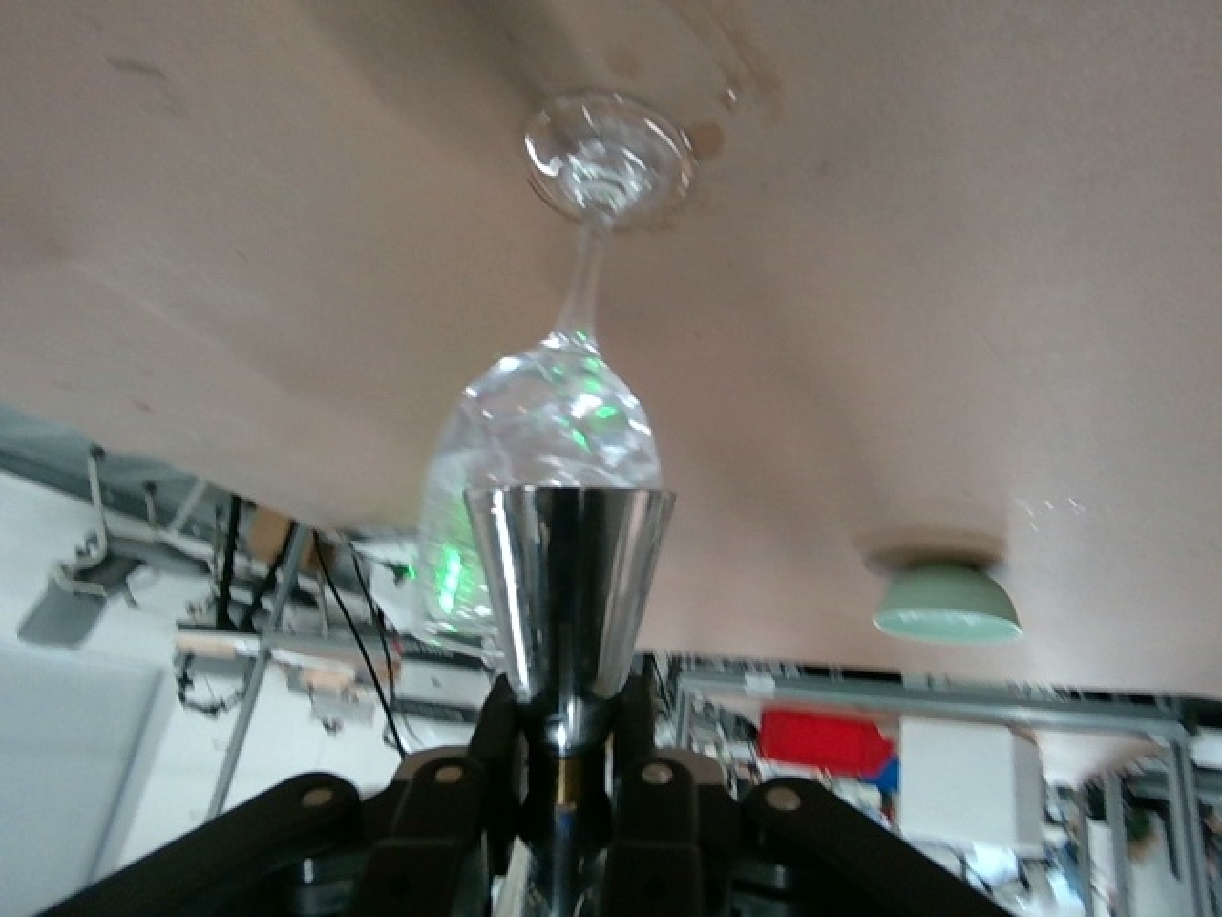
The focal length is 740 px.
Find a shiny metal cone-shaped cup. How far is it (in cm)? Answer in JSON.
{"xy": [569, 553], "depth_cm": 13.1}
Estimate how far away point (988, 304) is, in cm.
34.7
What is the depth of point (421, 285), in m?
0.400
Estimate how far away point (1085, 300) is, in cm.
33.5
